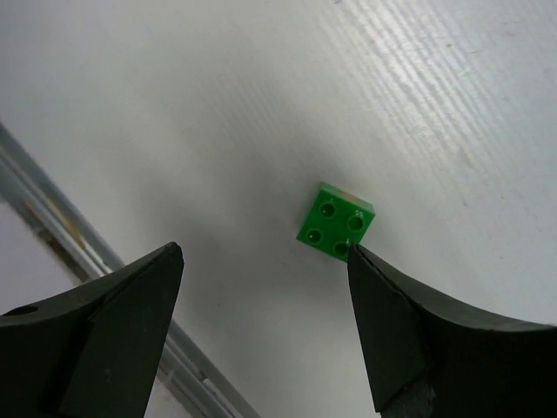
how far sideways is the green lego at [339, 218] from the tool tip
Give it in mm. 38 millimeters to the right
